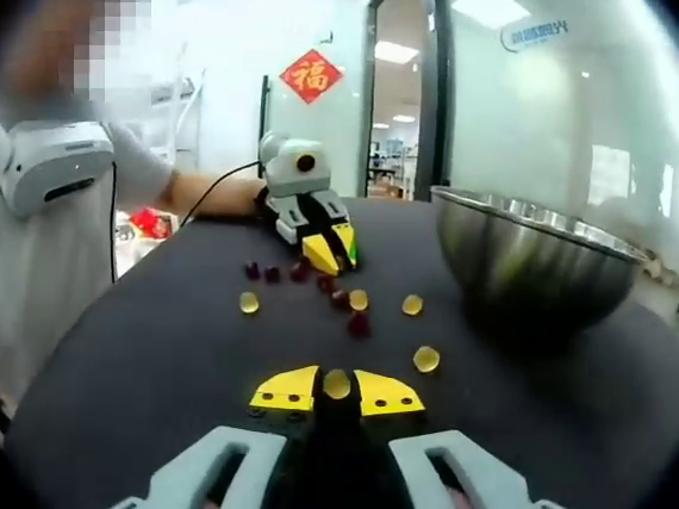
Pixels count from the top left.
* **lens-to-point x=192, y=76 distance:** 144 cm
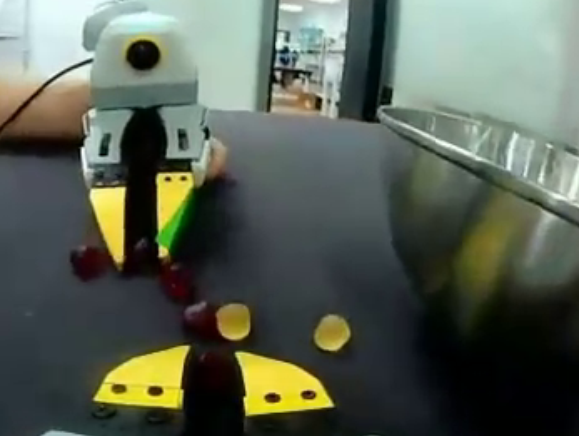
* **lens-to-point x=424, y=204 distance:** 11 cm
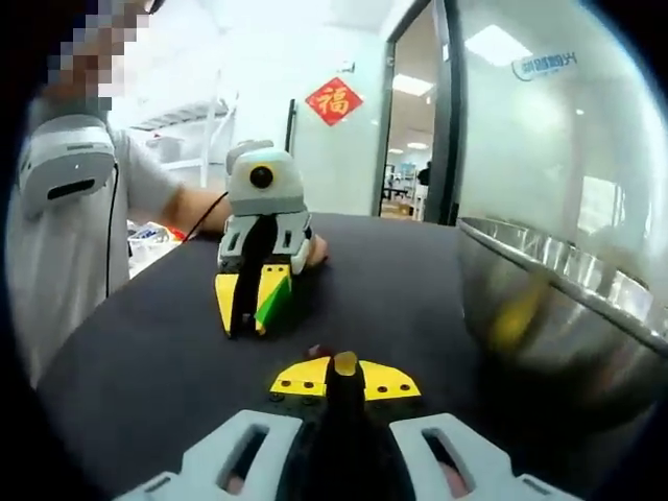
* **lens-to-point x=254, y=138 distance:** 161 cm
